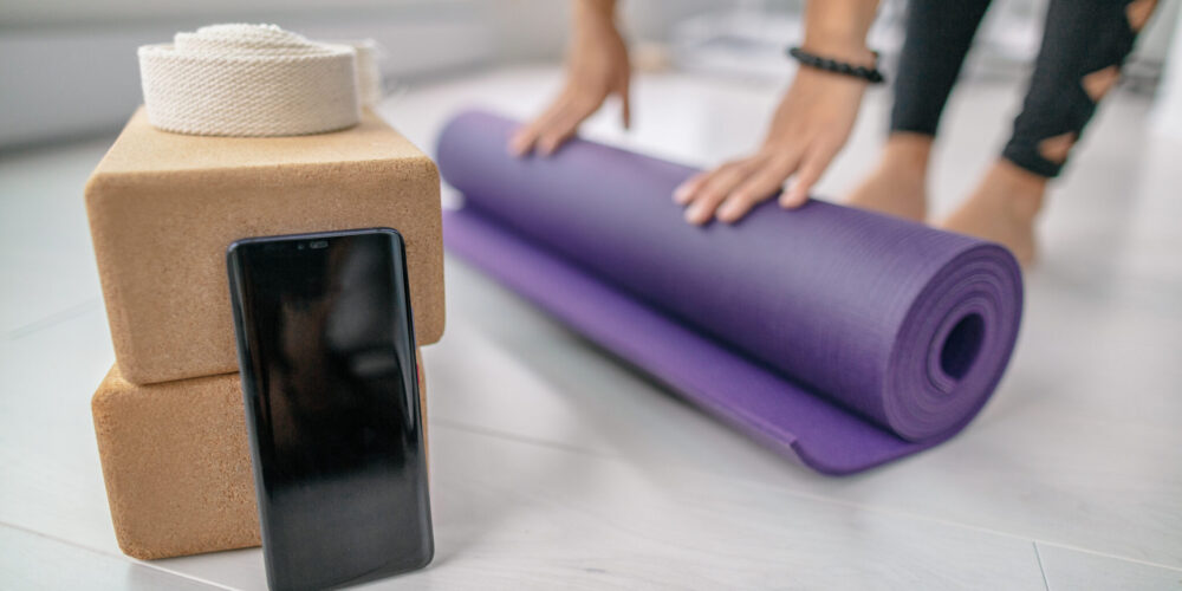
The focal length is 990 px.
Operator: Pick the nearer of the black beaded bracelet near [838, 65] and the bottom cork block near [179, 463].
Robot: the bottom cork block
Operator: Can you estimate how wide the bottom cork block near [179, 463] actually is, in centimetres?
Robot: 16.5 centimetres
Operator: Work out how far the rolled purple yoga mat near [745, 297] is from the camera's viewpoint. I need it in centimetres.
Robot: 65.8 centimetres
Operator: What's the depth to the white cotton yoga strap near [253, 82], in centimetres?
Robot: 50.0 centimetres
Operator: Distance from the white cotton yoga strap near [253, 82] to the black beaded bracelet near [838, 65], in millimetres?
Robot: 406 millimetres
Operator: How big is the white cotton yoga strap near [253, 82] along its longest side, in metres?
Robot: 0.120 metres
